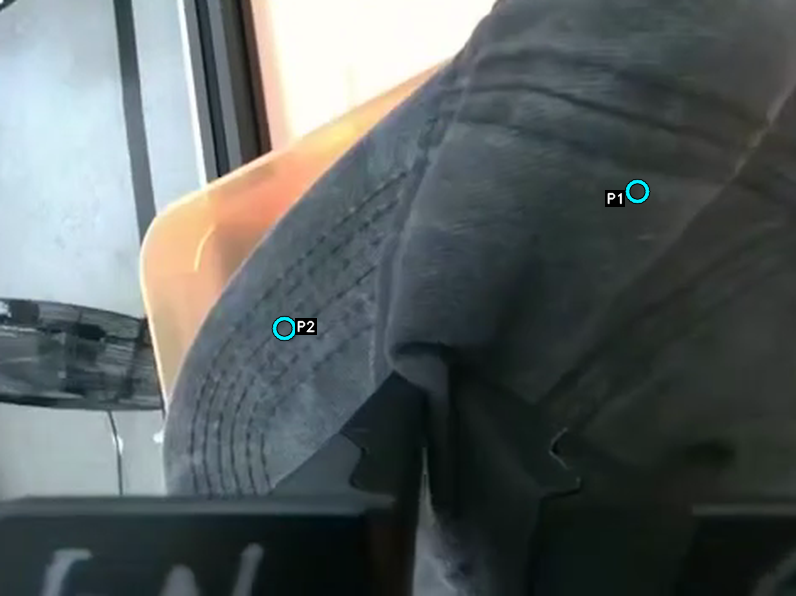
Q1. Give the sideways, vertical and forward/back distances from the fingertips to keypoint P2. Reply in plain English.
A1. You'd move 0.033m to the left, 0.008m up and 0.014m forward.

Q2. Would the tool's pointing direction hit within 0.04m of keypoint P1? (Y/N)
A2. N

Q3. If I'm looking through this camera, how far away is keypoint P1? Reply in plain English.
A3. 0.098m or so.

